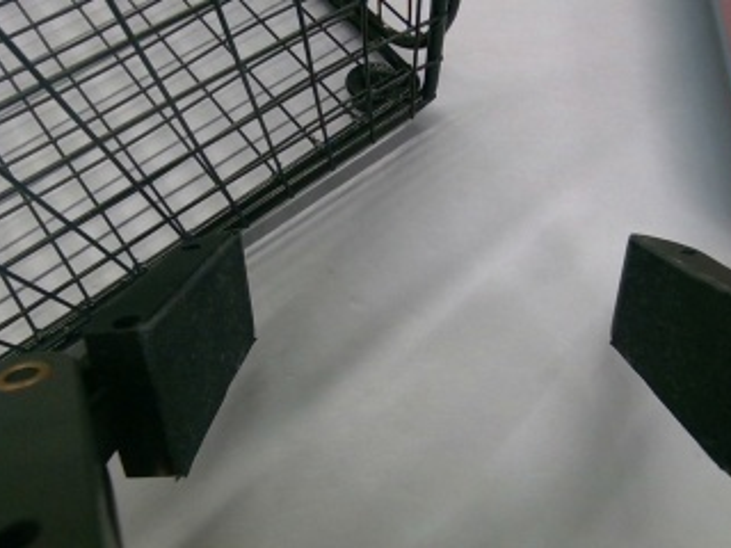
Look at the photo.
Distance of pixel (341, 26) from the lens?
about 14.7 cm
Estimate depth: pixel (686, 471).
about 10.1 cm
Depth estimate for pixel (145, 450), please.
about 7.4 cm
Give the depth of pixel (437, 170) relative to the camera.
about 13.2 cm
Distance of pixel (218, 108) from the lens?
about 13.8 cm
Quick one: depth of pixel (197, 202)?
about 12.4 cm
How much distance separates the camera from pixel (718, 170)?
about 12.8 cm
